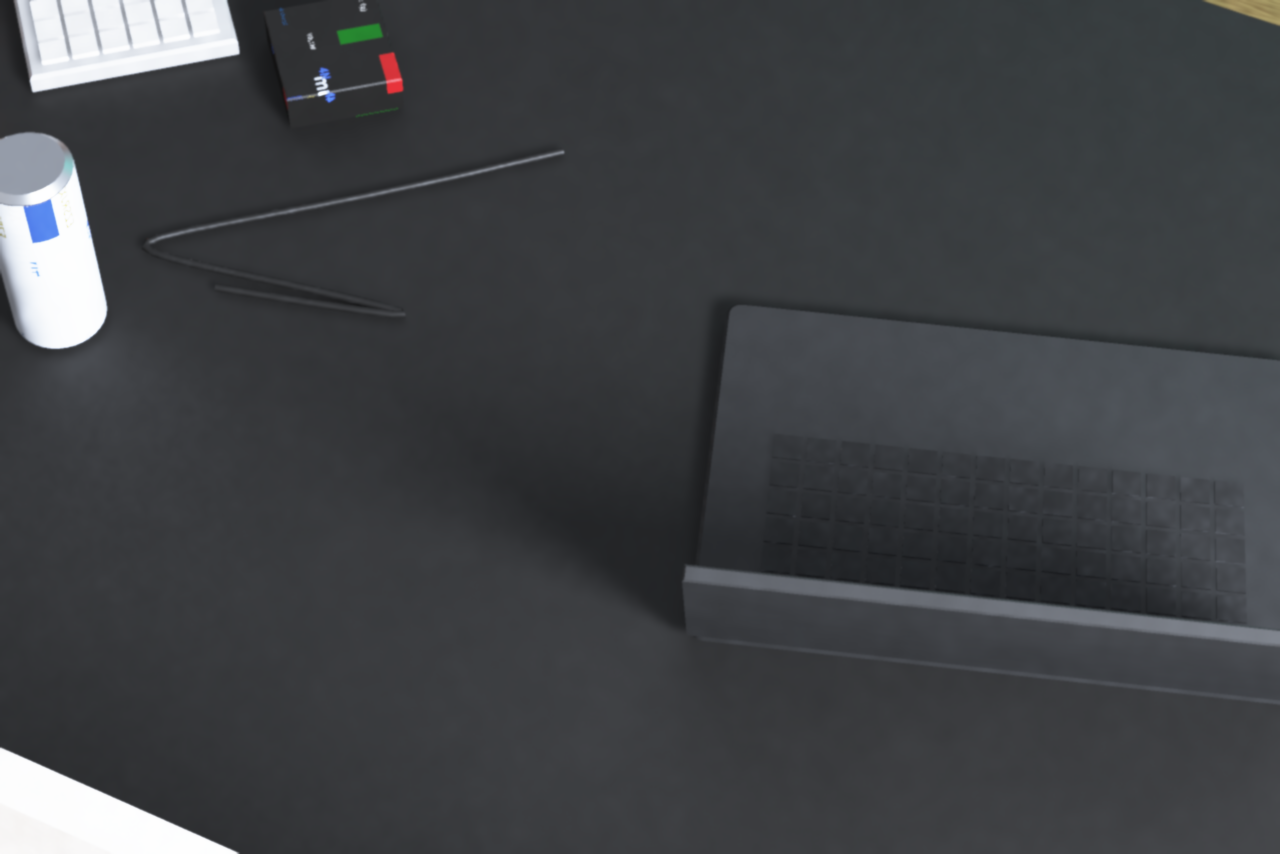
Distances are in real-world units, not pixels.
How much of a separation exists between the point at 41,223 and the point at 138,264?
13.4 centimetres

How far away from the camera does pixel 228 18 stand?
165.5cm

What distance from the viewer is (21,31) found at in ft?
5.400

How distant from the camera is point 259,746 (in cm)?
136.5

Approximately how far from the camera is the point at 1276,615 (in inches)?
55.58

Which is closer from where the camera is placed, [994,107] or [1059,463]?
[1059,463]

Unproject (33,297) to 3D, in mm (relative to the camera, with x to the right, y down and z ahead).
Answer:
(-341, -73, 1472)

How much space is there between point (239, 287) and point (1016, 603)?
558mm

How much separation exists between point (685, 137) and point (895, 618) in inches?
18.75

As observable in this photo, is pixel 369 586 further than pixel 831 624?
Yes

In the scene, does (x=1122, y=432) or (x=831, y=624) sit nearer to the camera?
(x=831, y=624)

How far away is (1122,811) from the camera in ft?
4.440

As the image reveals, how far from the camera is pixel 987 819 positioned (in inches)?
53.11

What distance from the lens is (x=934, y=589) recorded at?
4.648 ft

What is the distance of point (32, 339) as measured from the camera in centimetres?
150.8

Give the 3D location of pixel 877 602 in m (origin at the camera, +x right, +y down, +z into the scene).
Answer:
(0.109, 0.080, 1.196)

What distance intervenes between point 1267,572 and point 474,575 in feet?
1.421
